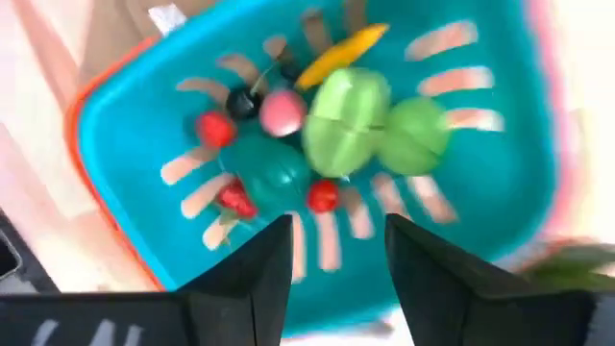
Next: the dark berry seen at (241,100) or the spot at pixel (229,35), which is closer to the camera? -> The spot at pixel (229,35).
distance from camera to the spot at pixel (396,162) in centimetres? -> The camera is 20.5 cm from the spot at pixel (396,162).
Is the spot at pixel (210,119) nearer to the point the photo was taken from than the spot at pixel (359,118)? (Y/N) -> N
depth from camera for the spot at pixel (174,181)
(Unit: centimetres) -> Somewhere near 21.8 cm.
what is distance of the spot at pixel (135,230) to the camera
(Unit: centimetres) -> The camera is 17.9 cm from the spot at pixel (135,230).
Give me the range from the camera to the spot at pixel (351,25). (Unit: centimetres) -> 19.9 cm.
